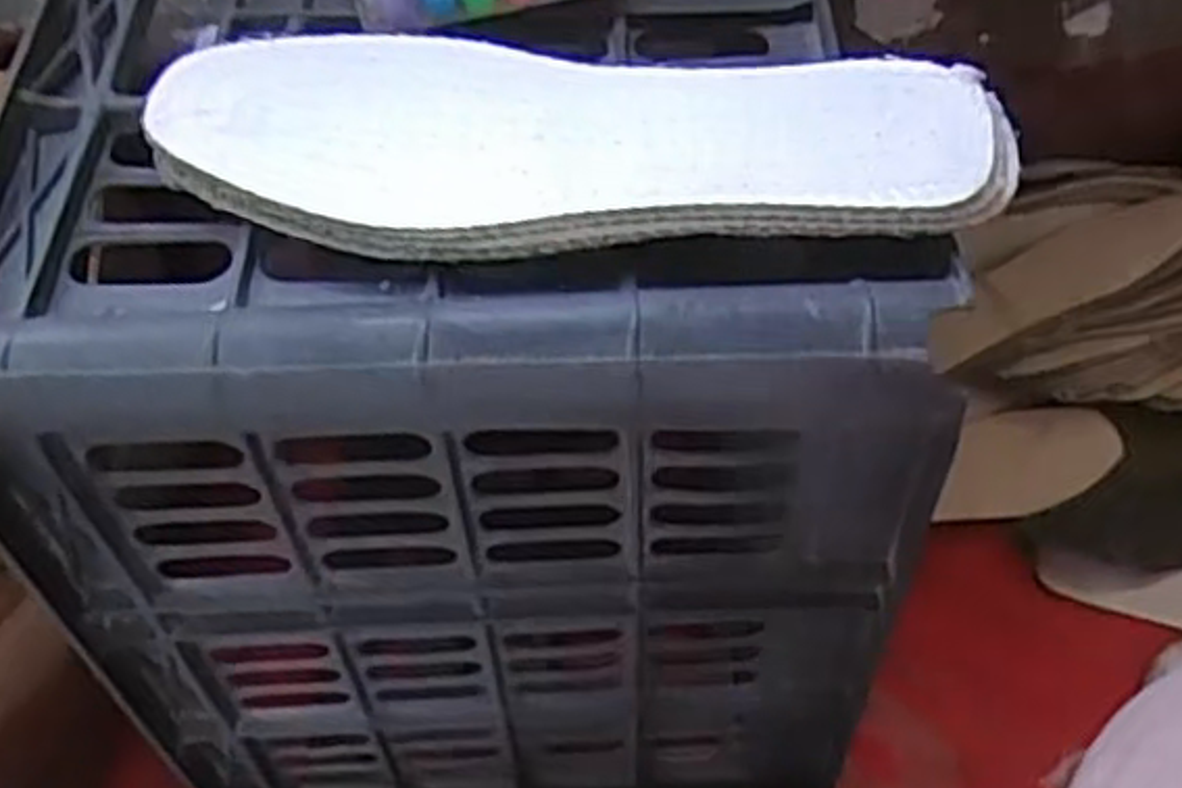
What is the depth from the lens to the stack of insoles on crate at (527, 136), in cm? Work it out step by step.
Edge pixels: (148, 147), (1015, 147)
Real span across the view ≈ 24.3 cm
Apparent span = 1015 - 148 = 867 px
Focal length ≈ 1250 px
Depth = focal length · real span / apparent span = 1250 · 24.3 / 867 = 35.0 cm
